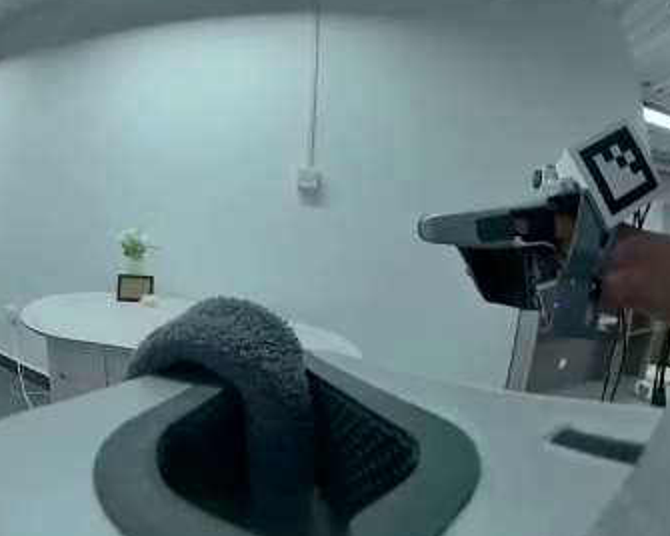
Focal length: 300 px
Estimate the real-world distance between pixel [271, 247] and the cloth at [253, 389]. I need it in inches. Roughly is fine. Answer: ~48 in
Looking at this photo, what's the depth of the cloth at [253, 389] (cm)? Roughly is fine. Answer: ~9 cm
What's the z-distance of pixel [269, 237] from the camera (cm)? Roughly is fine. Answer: ~128 cm
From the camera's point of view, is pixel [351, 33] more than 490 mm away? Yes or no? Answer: Yes
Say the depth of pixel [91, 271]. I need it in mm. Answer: ~1248 mm
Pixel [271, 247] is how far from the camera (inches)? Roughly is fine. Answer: ~51 in
